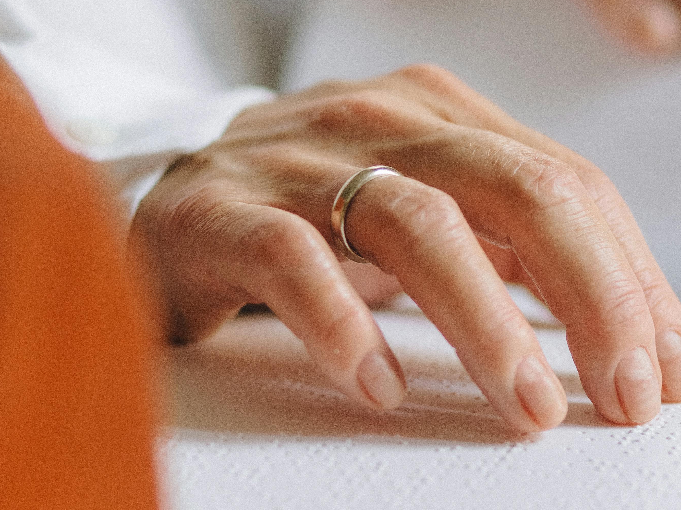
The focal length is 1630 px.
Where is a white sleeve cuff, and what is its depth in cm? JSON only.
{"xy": [162, 141], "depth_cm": 41.1}
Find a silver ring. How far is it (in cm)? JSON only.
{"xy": [348, 201], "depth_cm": 35.7}
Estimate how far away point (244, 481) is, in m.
0.329
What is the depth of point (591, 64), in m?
0.503
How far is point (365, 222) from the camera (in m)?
0.354
